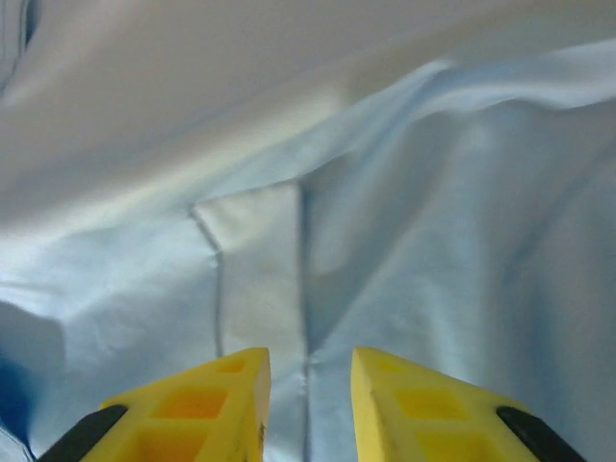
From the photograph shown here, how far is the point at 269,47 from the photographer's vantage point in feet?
0.408

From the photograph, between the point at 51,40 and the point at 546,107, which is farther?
the point at 51,40

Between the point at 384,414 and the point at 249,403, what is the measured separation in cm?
2.5

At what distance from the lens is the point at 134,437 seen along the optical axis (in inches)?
2.27

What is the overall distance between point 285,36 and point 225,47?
2.2 centimetres

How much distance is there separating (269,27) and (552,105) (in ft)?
0.287

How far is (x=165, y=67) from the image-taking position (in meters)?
0.136

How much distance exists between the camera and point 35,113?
153mm

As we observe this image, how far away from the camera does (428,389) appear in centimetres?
7.2

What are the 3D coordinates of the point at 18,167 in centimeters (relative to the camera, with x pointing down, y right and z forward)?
(-2.7, -12.1, 15.8)

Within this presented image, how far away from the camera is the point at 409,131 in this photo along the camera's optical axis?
112 millimetres

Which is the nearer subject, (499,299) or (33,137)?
(499,299)

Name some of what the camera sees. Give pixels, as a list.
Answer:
- cloth (433,241)

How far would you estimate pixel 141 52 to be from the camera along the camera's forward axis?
0.137 meters

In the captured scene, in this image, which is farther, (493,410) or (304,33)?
(304,33)

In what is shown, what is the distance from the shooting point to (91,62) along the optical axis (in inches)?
5.65

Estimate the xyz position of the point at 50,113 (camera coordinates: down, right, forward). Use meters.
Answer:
(-0.048, -0.103, 0.151)

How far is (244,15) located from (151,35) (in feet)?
0.121
